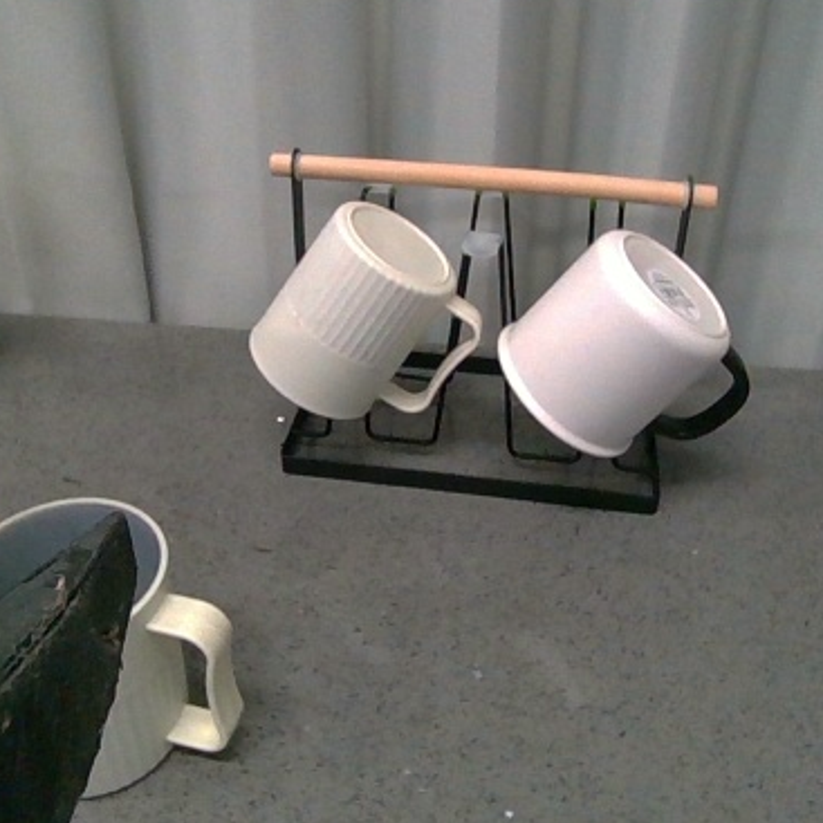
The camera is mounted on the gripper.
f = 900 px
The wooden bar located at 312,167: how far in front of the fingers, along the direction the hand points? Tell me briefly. Something like 41.4 cm.
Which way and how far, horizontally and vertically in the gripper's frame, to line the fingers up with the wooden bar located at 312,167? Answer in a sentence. The gripper should go 6.6 cm to the left and 10.2 cm down.
